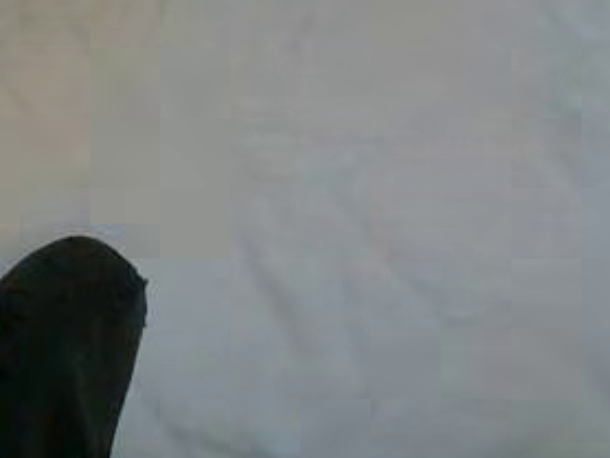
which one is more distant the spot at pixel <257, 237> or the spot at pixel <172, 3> The spot at pixel <172, 3>.
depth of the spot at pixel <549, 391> ~11.7 in.
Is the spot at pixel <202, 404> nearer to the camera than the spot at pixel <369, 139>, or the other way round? The spot at pixel <202, 404>.
